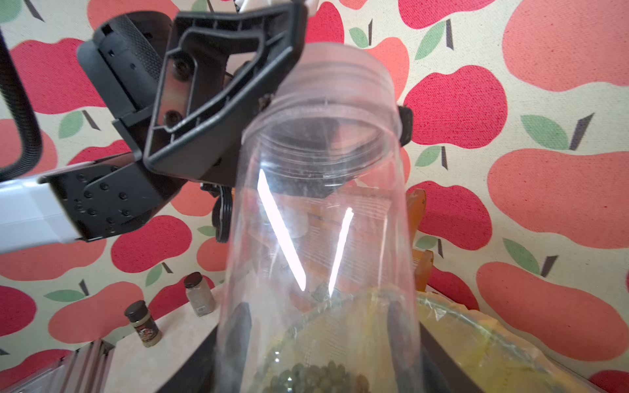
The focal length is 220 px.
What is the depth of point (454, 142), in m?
0.42
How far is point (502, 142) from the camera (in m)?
0.36
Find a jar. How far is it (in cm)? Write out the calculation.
Pixel: (197, 288)
Endpoints: (190, 274), (208, 313)
Apparent size = sqrt((208 - 190)**2 + (313 - 274)**2) = 43 px
True size ~ 11.2 cm
Distance from the camera = focal length * true size / apparent size = 220 * 11.2 / 43 = 57.3 cm
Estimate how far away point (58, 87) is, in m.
0.47
